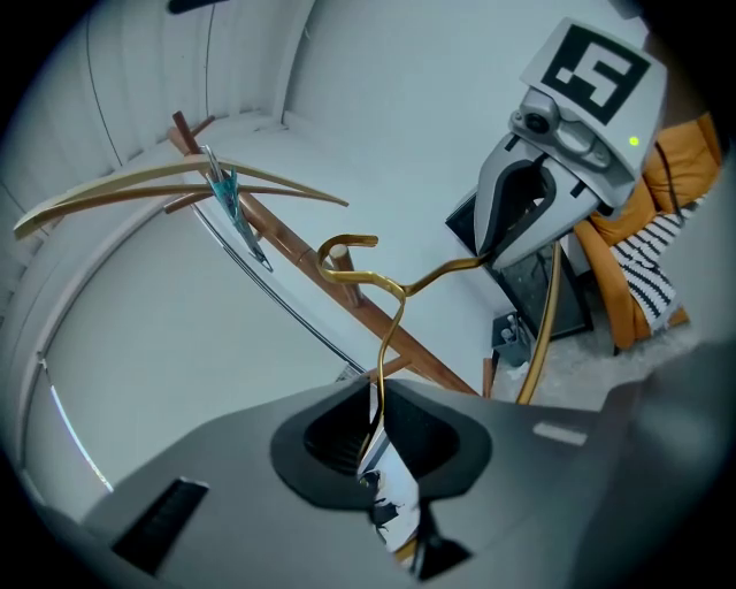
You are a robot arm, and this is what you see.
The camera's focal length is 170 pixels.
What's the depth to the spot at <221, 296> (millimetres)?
759 millimetres
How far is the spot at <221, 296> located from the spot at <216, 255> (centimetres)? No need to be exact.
26 centimetres
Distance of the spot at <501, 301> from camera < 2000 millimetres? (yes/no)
Yes
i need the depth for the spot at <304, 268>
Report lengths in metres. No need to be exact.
0.21 metres
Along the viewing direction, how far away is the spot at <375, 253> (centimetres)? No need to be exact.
102 centimetres
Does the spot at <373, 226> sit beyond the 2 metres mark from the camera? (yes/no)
No
